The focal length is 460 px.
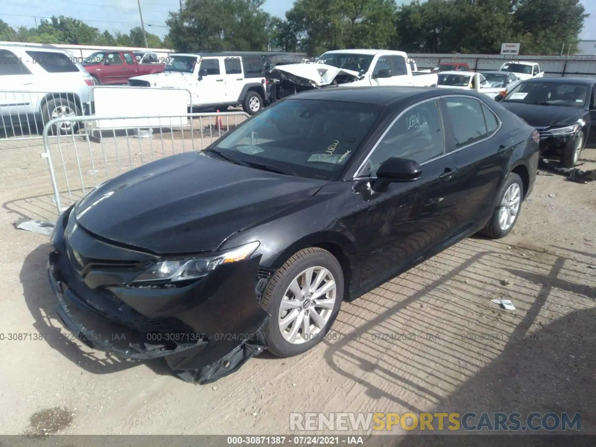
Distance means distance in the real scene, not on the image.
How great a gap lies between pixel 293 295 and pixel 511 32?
157 ft

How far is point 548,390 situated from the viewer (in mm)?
2932

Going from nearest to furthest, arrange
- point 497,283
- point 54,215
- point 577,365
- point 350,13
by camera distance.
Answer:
1. point 577,365
2. point 497,283
3. point 54,215
4. point 350,13

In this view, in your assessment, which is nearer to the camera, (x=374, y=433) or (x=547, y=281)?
(x=374, y=433)

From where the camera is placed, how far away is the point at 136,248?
2.67 metres

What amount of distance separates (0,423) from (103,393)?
55cm

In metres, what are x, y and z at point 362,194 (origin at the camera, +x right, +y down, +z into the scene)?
(0.46, -0.21, 3.28)

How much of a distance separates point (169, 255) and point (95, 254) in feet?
1.68

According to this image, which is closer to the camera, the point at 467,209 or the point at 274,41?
the point at 467,209

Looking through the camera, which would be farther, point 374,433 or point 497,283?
point 497,283

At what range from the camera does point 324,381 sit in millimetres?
2992

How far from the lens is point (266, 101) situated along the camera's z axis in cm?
1645

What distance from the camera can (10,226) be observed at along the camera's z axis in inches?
207

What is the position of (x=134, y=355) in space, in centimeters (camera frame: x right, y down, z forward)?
(-91, 74, 256)

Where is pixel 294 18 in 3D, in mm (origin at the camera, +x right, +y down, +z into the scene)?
(-332, -19053, 42719)

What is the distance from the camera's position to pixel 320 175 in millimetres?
3344

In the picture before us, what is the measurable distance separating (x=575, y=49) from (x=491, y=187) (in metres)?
50.4

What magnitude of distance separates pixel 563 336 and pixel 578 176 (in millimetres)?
5693

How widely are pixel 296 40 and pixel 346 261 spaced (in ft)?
148

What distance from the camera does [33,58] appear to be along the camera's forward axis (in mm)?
10820

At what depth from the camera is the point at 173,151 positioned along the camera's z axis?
7.04 metres

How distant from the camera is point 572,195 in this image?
23.6 feet

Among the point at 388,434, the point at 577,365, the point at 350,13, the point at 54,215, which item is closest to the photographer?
the point at 388,434
